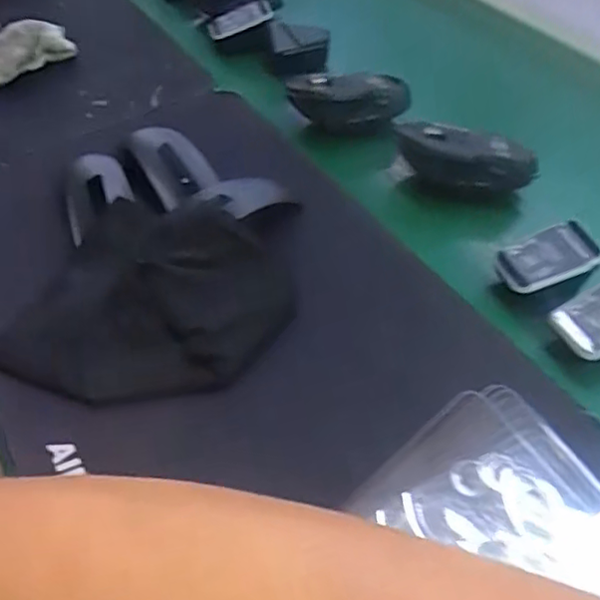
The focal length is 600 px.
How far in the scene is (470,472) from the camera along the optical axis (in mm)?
189

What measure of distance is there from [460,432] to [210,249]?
0.881 feet

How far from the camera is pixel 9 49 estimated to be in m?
0.612

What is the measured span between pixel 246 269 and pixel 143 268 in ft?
0.239

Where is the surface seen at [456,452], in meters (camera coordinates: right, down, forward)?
(0.051, 0.050, 0.195)

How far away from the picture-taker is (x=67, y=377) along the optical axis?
386 mm

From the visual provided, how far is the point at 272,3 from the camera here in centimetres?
68.3

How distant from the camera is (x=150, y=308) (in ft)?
1.329

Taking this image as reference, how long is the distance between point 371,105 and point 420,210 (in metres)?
0.110

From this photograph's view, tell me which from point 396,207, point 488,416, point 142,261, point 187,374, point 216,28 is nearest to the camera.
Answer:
point 488,416

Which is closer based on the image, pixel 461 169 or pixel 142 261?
pixel 142 261

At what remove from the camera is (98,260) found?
436 mm

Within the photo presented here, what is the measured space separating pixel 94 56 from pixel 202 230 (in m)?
0.350

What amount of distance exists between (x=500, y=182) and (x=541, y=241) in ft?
0.273

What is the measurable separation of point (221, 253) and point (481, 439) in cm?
26.9

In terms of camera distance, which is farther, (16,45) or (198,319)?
(16,45)

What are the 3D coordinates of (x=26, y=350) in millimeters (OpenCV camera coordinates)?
(-180, 33, 394)

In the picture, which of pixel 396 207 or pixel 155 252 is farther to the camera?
pixel 396 207

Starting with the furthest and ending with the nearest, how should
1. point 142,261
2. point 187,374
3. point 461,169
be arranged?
1. point 461,169
2. point 142,261
3. point 187,374

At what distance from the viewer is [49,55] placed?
0.655 m

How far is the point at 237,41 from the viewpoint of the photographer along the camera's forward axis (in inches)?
26.58

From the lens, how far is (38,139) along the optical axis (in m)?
0.543

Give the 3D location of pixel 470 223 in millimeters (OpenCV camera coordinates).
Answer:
(153, -68, 536)
